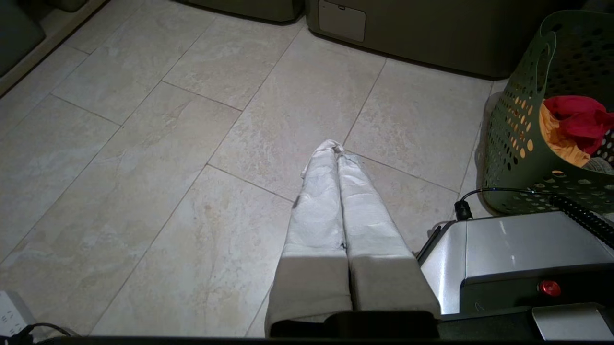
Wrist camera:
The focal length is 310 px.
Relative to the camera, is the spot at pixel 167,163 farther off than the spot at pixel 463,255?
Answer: Yes.
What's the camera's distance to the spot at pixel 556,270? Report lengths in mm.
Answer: 461
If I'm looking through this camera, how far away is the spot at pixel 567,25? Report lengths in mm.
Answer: 655
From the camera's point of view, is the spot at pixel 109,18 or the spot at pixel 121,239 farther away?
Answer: spot at pixel 109,18
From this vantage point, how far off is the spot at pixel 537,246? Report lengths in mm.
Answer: 481
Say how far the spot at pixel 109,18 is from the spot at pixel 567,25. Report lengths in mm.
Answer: 1453
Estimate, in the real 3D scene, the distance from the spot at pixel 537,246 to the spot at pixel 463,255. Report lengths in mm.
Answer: 111
